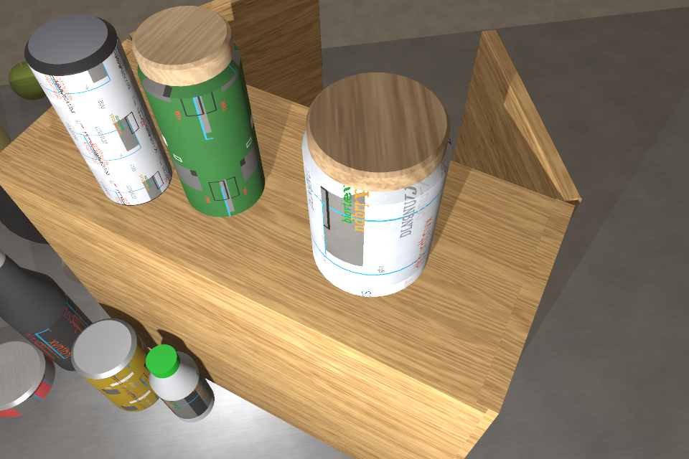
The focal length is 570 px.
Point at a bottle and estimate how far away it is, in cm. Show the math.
Position in the image: (179, 383)
Edges: (160, 397), (197, 367)
Size in pixels = sqrt((197 - 160)^2 + (397 - 367)^2) = 48 px
Real size: about 4.6 cm
Distance = focal length * real size / size in pixels = 570 * 4.6 / 48 = 54.6 cm
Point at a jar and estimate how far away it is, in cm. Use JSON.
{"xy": [375, 180], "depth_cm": 28.2}
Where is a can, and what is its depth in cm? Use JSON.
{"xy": [100, 105], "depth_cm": 34.6}
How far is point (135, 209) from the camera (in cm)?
42.9
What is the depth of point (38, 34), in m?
0.33
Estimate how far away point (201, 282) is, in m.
0.41
